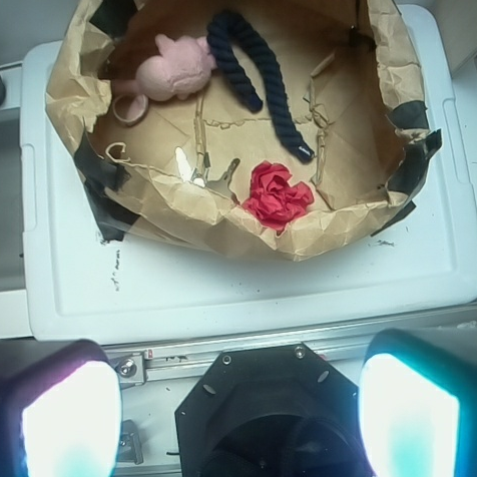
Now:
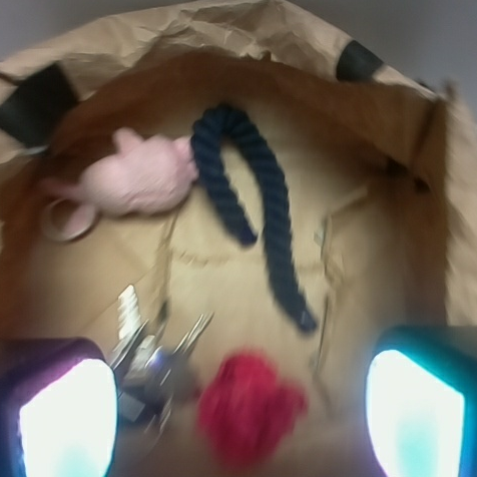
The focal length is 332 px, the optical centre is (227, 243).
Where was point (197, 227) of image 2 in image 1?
[219, 103]
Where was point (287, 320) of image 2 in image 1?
[291, 155]
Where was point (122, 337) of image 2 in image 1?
[181, 179]
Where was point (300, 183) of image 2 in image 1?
[288, 63]
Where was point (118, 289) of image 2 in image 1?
[172, 151]
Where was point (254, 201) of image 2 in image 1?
[256, 79]
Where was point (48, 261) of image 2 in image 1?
[119, 138]
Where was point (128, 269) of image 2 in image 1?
[176, 137]
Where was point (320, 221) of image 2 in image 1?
[305, 87]
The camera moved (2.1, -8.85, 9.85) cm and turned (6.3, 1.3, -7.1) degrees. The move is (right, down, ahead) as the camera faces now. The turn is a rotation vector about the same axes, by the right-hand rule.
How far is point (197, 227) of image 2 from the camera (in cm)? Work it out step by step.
In image 1: (219, 103)
Lens distortion: small
Without the rotation = (219, 103) rotated by (-6.3, -1.3, 7.1) degrees = (226, 144)
Disparity in y = 144 − 227 = -83 px
Pixels from centre = 144 − 243 = -99 px
Depth = (focal length × move down − pixels from centre × move ahead) / disparity = (332 × (-8.85) − (-99) × 9.85) / (-83) = (-2938.2 − (-975.15)) / (-83) = -1963.05 / (-83) = 23.7 cm
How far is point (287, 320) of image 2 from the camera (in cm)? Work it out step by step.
In image 1: (291, 155)
Lens distortion: small
Without the rotation = (291, 155) rotated by (-6.3, -1.3, 7.1) degrees = (290, 201)
Disparity in y = 201 − 320 = -119 px
Pixels from centre = 201 − 243 = -42 px
Depth = (focal length × move down − pixels from centre × move ahead) / disparity = (332 × (-8.85) − (-42) × 9.85) / (-119) = (-2938.2 − (-413.7)) / (-119) = -2524.5 / (-119) = 21.2 cm
